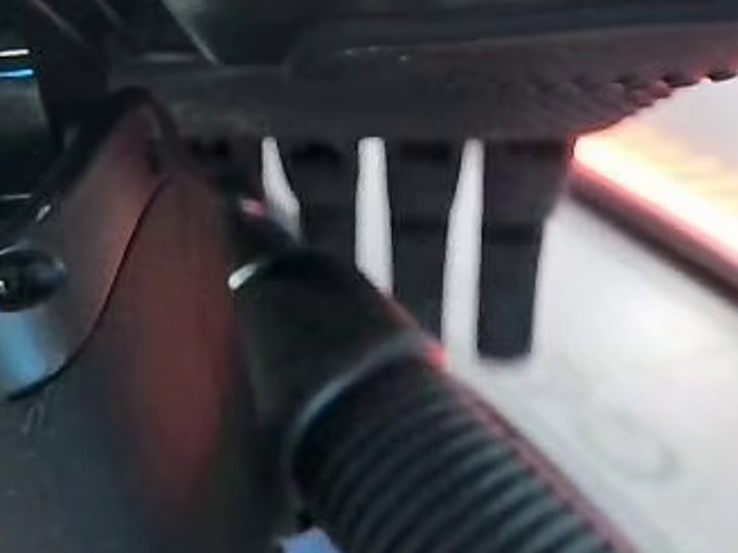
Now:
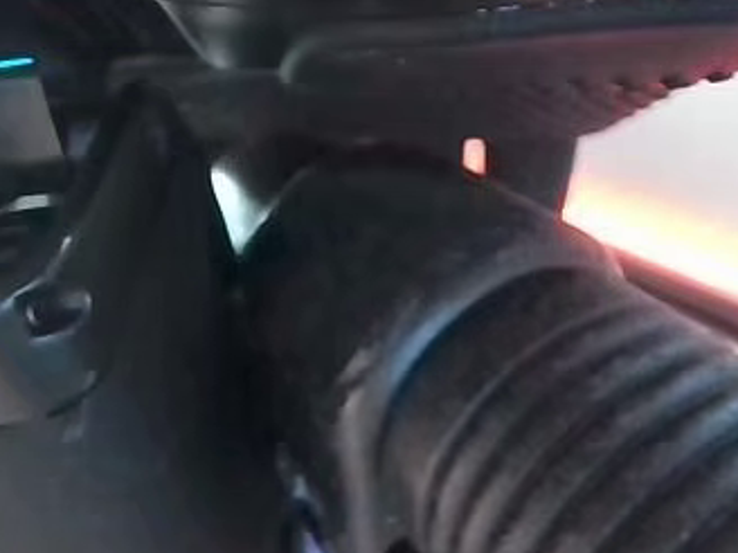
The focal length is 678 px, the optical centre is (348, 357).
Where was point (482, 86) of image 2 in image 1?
on the gripper
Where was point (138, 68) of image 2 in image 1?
on the gripper
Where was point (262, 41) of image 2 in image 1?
on the gripper
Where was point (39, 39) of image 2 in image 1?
on the gripper
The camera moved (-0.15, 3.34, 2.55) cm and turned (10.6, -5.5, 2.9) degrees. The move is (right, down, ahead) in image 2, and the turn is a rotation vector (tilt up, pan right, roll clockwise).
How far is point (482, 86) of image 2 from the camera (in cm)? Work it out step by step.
Same point in image 1: it moves with the camera, so can't triangulate
Depth by eye ≈ 6.5 cm
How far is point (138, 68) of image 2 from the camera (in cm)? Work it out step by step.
Same point in image 1: it moves with the camera, so can't triangulate
Depth by eye ≈ 6.5 cm
